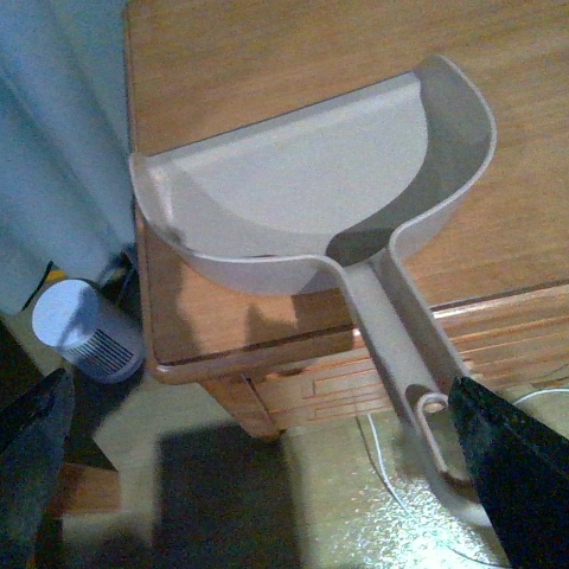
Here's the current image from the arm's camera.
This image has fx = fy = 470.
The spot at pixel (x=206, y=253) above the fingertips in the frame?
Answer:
yes
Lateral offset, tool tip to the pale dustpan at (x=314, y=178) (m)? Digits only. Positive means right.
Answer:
+0.060
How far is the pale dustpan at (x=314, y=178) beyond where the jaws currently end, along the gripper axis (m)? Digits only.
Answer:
0.256
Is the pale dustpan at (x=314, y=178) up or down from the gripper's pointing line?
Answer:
down
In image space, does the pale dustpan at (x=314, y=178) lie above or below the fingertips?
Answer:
above
